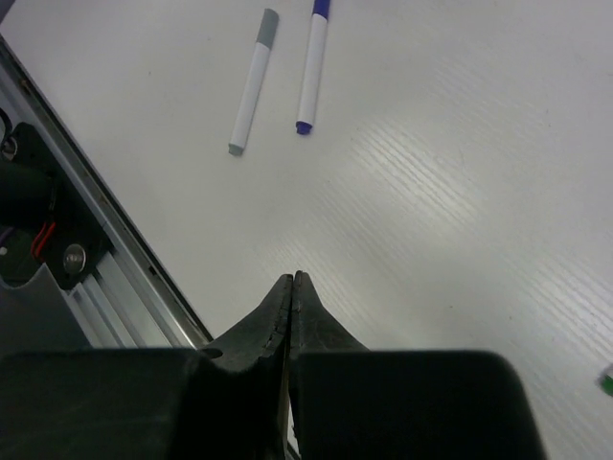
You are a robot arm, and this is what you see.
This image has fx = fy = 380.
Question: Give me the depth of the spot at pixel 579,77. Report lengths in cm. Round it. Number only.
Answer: 22

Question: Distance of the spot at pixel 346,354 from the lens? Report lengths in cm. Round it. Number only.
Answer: 3

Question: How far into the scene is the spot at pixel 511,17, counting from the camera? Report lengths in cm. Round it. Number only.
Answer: 24

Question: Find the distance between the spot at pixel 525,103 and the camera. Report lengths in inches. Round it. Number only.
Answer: 9

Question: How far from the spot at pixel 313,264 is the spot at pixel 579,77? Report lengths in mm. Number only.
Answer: 202

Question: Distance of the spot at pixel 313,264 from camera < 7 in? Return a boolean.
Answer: False

